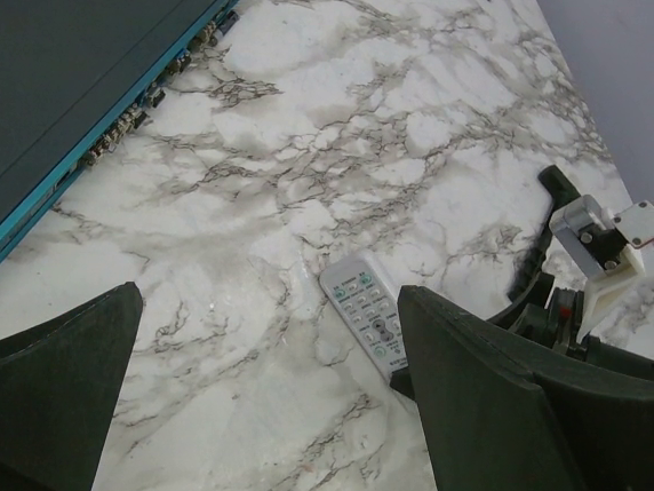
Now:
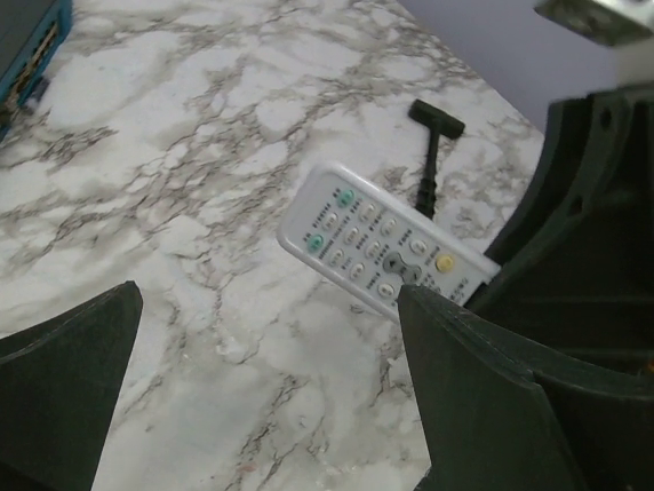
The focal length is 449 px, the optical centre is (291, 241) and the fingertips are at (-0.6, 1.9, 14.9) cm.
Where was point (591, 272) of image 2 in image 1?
out of view
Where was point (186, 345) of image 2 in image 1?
[287, 329]
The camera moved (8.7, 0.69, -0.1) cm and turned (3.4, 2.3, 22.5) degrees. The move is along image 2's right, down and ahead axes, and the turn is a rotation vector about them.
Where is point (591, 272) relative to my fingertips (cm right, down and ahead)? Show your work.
Same point in image 1: out of view, so can't triangulate
Depth ≈ 17.5 cm
Right of the camera ≈ 11.9 cm
Down from the camera ≈ 1.2 cm
From the fingertips = (right, down, depth) - fingertips = (11.9, 1.2, 17.5) - (-0.6, 1.9, 14.9) = (12.5, -0.7, 2.6) cm
Would closing now pinch that exact spot? no
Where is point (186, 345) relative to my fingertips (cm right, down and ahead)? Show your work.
Same point in image 1: (287, 329)
Lens distortion: small
With the camera's turn undone = (287, 329) rotated by (-3.4, -2.3, -22.5) degrees = (309, 355)
Disparity in x = 309 - 186 = 123 px
Pixels from centre = 309 - 291 = 18 px
Depth = (focal length · move right - pixels from centre · move ahead) / disparity = (449 · 8.7 - 18 · (-0.1)) / 123 = (3906.3 - (-1.8)) / 123 = 3908.1 / 123 = 31.8 cm
Right of the camera = (x - centre x) · depth / focal length = (186 - 291) · 31.8 / 449 = -7.4 cm
Down from the camera = (y - centre y) · depth / focal length = (345 - 241) · 31.8 / 449 = 7.4 cm
From the fingertips = (right, down, depth) - fingertips = (-7.4, 7.4, 31.8) - (-0.6, 1.9, 14.9) = (-6.8, 5.5, 16.9) cm
Would closing now pinch that exact spot? no
